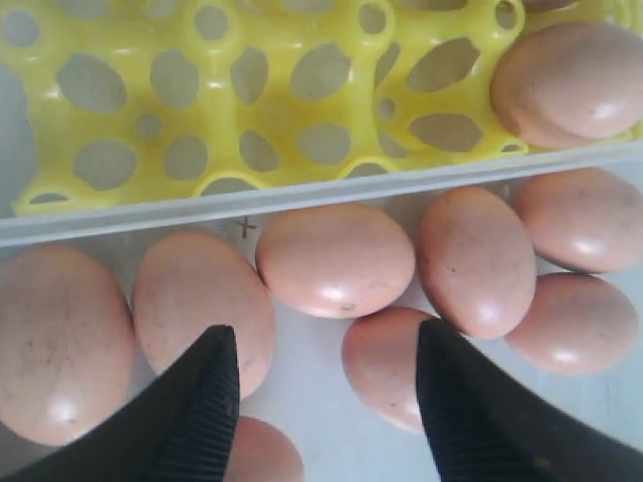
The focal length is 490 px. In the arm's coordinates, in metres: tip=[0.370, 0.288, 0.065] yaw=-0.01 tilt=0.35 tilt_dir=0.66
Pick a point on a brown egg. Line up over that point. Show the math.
Brown egg: pixel (340, 260)
Spot straight below the gripper: (283, 303)
Error right in the picture: about 0.019 m
Error up in the picture: about 0.014 m
Picture right, in the arm's axes = (cos(yaw), sin(yaw)) = (cos(-0.01), sin(-0.01)) = (1.000, -0.010)
Picture up, in the arm's axes = (-sin(yaw), cos(yaw)) = (0.010, 1.000)
Move = error right * picture right + error up * picture up = 0.019 * (1.000, -0.010) + 0.014 * (0.010, 1.000) = (0.019, 0.014) m
New position = tip + move = (0.370, 0.288) + (0.019, 0.014) = (0.389, 0.302) m
Length of the move = sqrt(0.019^2 + 0.014^2) = 0.024 m
Lined up already (within 0.02 m)? 0.024 >= 0.02, so no
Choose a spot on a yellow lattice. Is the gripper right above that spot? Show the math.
Yellow lattice: pixel (407, 107)
Spot straight below the gripper: (283, 303)
Error right in the picture: about 0.055 m
Error up in the picture: about 0.069 m
Picture right, in the arm's axes = (cos(yaw), sin(yaw)) = (cos(-0.01), sin(-0.01)) = (1.000, -0.010)
Picture up, in the arm's axes = (-sin(yaw), cos(yaw)) = (0.010, 1.000)
Move = error right * picture right + error up * picture up = 0.055 * (1.000, -0.010) + 0.069 * (0.010, 1.000) = (0.056, 0.068) m
New position = tip + move = (0.370, 0.288) + (0.056, 0.068) = (0.426, 0.356) m
Length of the move = sqrt(0.056^2 + 0.068^2) = 0.088 m
Lined up (within 0.02 m)? 0.088 >= 0.02, so no
